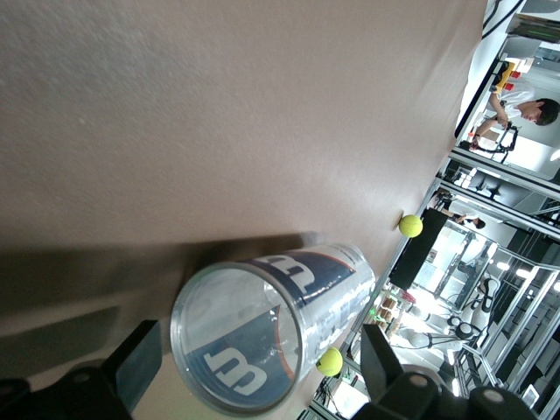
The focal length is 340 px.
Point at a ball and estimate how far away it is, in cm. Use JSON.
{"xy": [329, 365], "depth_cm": 79.4}
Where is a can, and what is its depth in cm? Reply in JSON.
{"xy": [255, 321], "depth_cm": 20.7}
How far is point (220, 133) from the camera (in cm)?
14.5
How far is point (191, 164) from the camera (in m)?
0.14
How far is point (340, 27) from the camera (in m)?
0.19
